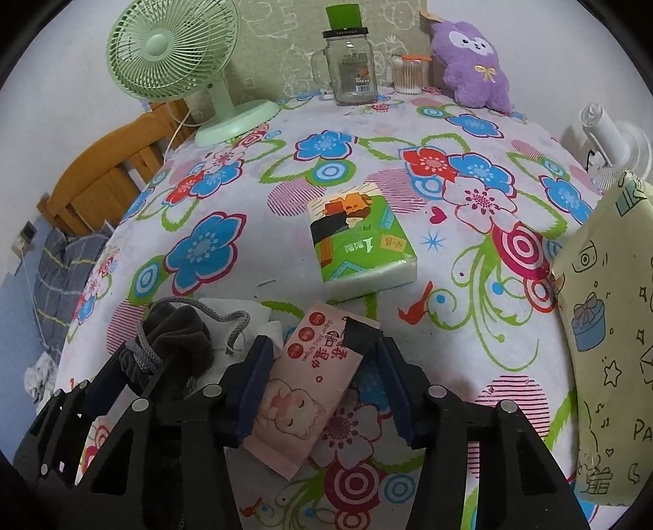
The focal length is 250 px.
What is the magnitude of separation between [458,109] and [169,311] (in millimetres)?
455

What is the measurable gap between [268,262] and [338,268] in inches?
2.51

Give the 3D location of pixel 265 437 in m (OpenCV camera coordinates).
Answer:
(-0.029, 0.077, 0.103)

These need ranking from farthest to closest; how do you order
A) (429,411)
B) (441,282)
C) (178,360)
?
(441,282) → (178,360) → (429,411)

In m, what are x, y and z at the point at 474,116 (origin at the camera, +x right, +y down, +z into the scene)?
(0.232, -0.252, 0.276)

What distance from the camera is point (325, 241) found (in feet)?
0.47

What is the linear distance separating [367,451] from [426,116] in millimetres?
384

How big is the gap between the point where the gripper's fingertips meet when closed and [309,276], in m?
0.05

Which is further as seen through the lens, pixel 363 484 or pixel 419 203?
pixel 419 203

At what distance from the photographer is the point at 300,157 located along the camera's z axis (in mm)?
256

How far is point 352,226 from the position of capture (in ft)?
0.48

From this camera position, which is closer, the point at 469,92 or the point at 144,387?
the point at 144,387

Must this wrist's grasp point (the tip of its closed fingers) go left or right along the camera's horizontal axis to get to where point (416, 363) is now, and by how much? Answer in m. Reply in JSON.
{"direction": "right", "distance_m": 0.046}

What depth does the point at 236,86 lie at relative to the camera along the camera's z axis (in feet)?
1.33

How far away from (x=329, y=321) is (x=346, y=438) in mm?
62

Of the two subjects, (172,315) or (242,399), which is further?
(172,315)

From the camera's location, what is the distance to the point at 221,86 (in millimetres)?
317

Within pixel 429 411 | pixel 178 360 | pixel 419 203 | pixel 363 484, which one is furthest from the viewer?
pixel 419 203

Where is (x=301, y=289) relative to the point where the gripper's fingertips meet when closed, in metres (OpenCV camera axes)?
(-0.015, -0.030, 0.029)

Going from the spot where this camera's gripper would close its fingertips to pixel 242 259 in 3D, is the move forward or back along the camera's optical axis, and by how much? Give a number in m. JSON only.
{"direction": "forward", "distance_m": 0.054}

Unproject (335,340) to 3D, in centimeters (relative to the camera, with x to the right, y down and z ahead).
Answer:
(0.6, 3.0, 12.4)

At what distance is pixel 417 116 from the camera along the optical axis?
0.28m

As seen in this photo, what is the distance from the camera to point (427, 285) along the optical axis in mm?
143

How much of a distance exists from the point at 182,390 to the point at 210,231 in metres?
0.15

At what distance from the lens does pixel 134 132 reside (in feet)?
1.37

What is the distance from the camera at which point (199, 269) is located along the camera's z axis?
18.7cm
